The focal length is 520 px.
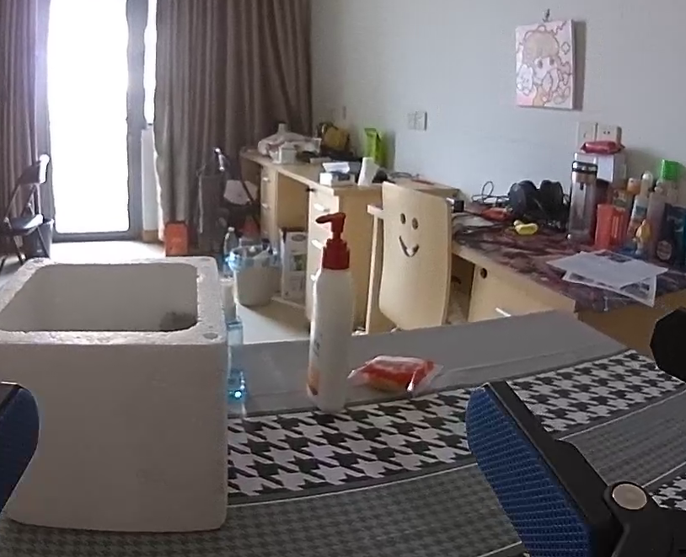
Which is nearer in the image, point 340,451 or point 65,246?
point 340,451

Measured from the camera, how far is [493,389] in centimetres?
10.7

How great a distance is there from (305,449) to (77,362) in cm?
24.3

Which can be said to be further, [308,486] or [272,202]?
[272,202]

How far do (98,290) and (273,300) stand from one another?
2427 millimetres

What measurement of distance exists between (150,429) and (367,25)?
116.74 inches

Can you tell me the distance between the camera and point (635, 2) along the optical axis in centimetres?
117.6

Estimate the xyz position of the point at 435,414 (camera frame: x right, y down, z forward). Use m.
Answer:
(0.099, 0.141, 0.524)

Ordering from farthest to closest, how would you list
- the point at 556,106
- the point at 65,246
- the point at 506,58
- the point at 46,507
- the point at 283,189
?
1. the point at 65,246
2. the point at 283,189
3. the point at 506,58
4. the point at 556,106
5. the point at 46,507

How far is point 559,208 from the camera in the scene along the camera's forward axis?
146.1 centimetres

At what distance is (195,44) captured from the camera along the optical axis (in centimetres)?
340.5

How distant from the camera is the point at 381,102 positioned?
2767 mm

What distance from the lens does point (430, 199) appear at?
4.221ft

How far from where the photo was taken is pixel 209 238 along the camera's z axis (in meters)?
3.43

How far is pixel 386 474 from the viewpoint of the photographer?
427mm

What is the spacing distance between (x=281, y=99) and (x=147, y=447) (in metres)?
3.76

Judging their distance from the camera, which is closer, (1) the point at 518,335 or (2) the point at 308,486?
(2) the point at 308,486

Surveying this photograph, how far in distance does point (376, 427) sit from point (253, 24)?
3.70 metres

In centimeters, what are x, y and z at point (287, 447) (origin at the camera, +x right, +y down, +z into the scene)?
(-4.6, 15.4, 45.6)

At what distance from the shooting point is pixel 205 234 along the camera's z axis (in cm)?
341.7

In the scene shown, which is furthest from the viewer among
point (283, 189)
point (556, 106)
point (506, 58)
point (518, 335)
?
point (283, 189)

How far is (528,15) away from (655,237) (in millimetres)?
933

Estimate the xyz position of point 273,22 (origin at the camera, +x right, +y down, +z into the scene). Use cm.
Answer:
(-47.5, -193.0, 356.6)
